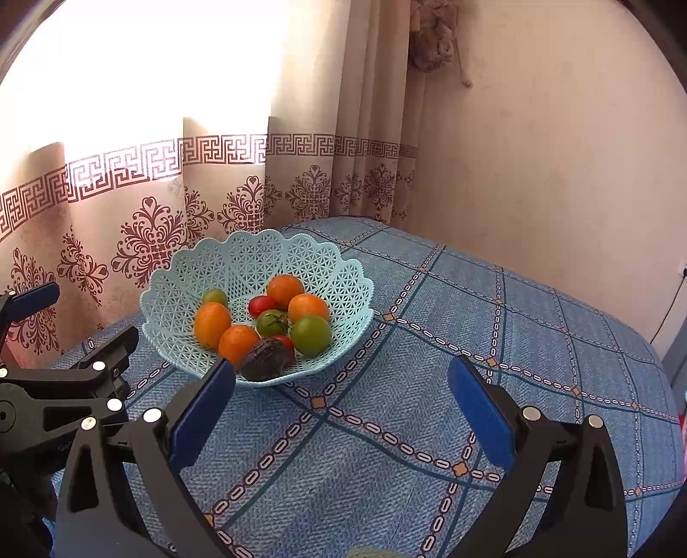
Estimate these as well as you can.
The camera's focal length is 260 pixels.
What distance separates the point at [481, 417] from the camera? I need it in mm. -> 76 mm
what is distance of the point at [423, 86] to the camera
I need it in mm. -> 802 mm
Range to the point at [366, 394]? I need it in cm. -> 20.0 cm
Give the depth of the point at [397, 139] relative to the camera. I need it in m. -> 0.681 m
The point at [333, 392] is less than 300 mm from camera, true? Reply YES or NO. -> YES
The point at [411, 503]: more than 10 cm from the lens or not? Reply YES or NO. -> YES
